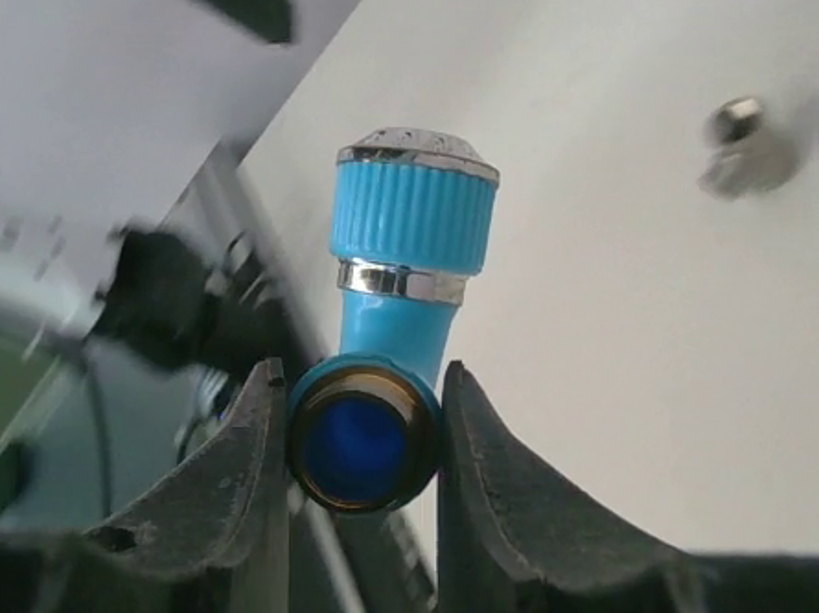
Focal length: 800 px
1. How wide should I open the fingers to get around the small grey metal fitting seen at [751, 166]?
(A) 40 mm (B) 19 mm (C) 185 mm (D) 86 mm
A
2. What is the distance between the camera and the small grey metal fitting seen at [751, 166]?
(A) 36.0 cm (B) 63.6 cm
A
